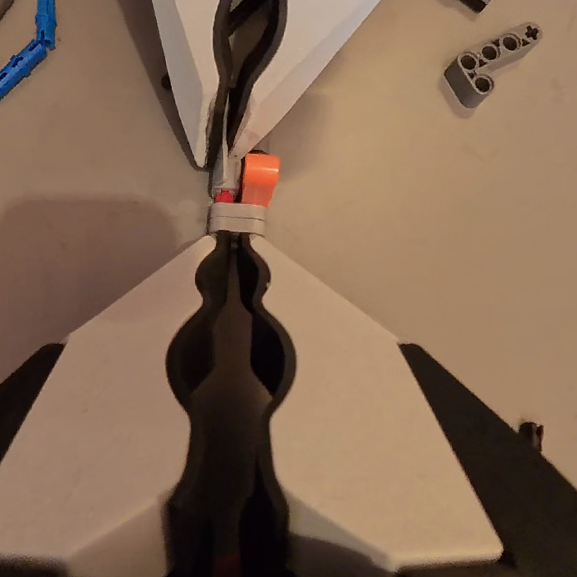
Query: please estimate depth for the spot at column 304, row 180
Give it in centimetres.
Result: 16.5
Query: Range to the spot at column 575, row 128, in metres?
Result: 0.189
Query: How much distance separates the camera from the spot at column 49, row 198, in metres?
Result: 0.147
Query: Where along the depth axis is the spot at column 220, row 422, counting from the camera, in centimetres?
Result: 14.5
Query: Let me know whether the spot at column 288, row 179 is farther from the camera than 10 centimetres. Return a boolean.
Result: true
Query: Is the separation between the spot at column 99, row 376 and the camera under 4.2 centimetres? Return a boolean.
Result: false
